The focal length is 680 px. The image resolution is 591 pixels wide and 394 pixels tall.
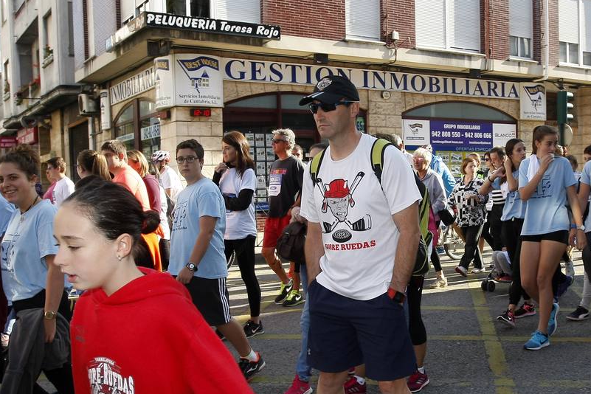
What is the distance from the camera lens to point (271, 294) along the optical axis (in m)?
9.02

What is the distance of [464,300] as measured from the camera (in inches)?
314

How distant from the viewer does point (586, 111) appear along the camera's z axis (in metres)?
22.1

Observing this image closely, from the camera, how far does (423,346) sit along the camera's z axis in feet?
15.5

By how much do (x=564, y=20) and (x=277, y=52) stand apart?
1030 centimetres

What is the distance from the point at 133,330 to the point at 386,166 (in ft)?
5.06

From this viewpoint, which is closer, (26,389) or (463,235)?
(26,389)

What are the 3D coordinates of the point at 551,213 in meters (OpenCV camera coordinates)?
(2.18, 0.14, 5.59)

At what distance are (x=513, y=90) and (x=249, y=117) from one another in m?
8.70

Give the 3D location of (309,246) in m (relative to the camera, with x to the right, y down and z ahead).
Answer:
(0.07, 0.24, 3.32)

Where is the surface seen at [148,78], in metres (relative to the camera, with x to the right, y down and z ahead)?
(-3.39, -2.75, 16.60)

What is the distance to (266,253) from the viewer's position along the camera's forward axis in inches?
321

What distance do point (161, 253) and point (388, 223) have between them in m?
3.93

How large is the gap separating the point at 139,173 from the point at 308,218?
5037mm

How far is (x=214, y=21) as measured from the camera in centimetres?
1479

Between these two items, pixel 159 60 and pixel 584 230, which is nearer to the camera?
pixel 584 230

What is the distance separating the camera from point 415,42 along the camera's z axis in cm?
1835

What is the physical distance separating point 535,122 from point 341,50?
731 cm

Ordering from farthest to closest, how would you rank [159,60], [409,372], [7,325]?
[159,60]
[7,325]
[409,372]

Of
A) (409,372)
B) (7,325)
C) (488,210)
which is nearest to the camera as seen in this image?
(409,372)

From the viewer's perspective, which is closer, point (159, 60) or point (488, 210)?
point (488, 210)

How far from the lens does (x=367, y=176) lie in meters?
3.02

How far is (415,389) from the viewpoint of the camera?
467 centimetres
